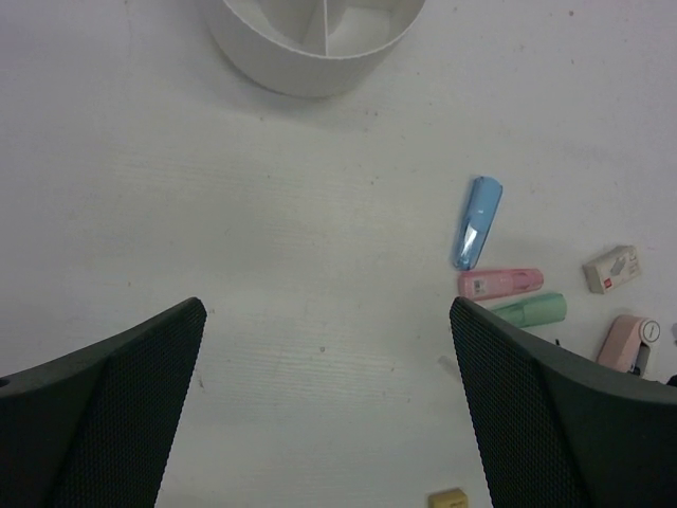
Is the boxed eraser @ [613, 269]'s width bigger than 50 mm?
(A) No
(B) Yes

A

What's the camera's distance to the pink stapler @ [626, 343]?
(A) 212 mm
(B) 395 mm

B

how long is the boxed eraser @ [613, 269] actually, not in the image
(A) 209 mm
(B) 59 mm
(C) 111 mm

B

